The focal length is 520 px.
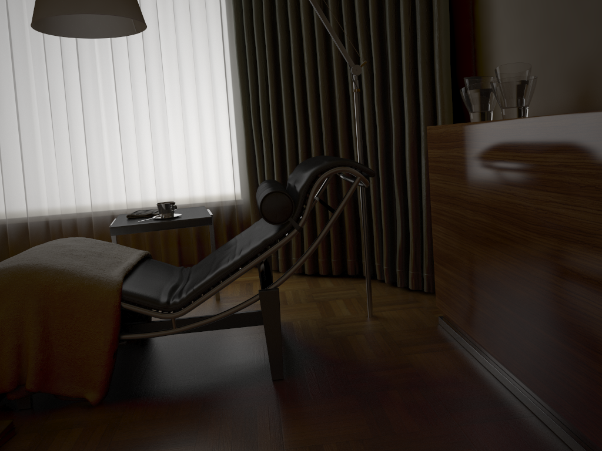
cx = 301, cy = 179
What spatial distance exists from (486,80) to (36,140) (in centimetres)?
297

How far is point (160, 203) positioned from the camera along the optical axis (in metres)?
2.77

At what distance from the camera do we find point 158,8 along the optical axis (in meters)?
3.58

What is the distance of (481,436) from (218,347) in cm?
118

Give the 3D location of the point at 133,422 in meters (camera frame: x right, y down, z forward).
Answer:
(-0.55, 0.80, 1.69)

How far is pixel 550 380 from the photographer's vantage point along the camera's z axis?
4.75 feet

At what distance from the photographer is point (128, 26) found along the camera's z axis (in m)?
2.36

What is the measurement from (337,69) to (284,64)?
0.38 meters

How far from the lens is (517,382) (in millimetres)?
1702

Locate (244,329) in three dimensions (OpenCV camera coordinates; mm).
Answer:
(-267, 717, 2466)

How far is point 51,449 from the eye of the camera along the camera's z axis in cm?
157

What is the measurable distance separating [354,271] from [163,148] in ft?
5.14

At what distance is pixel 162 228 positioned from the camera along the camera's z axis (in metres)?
2.61

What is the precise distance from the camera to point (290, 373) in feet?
6.47

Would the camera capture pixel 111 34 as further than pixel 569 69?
Yes

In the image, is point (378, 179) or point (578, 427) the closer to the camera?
point (578, 427)

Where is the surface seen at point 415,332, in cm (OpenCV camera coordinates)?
(51, 68, 229)

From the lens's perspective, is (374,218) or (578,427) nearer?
(578,427)

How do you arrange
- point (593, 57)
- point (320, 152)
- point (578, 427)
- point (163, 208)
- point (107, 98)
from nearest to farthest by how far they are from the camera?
1. point (578, 427)
2. point (593, 57)
3. point (163, 208)
4. point (320, 152)
5. point (107, 98)

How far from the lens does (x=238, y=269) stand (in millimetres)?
1922

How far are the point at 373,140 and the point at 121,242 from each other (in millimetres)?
1923

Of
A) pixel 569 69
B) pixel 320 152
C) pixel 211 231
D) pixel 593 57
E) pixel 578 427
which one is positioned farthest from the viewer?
pixel 320 152

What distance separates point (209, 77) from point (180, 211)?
1112 millimetres
